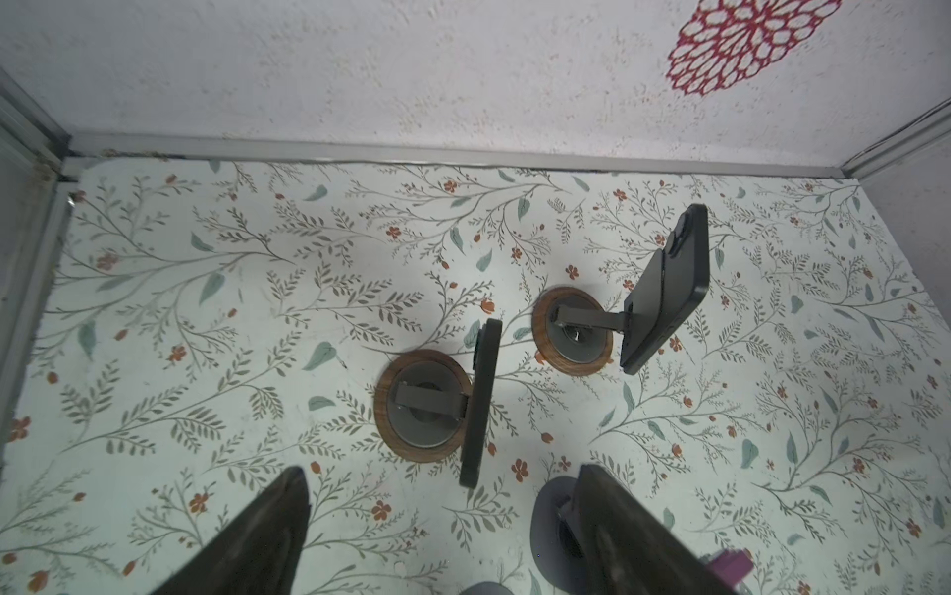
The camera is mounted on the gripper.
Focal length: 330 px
the dark phone seen at <665, 298> left/right from fingers (centimetres) ... 15.8 to the right
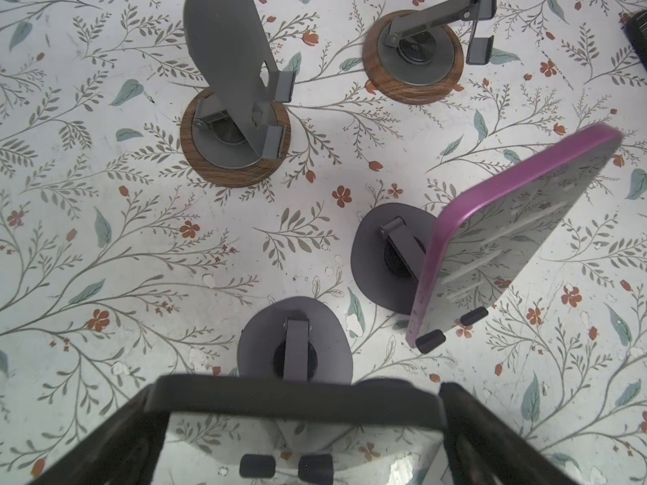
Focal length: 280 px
the purple-edged phone left/right from fingers (centimetres) ... 7.0 to the right
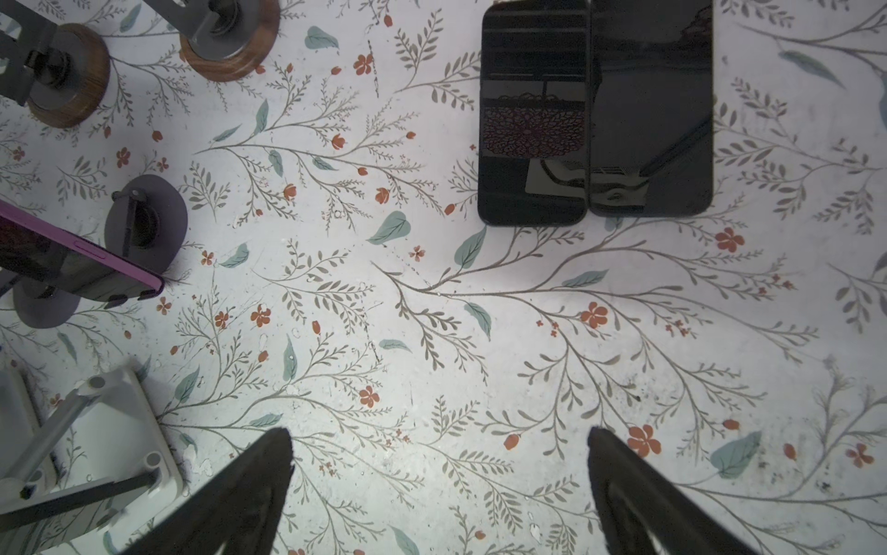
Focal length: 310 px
the phone seen at <534, 41> left/right from fingers (centimetres) ... 6.8 to the right
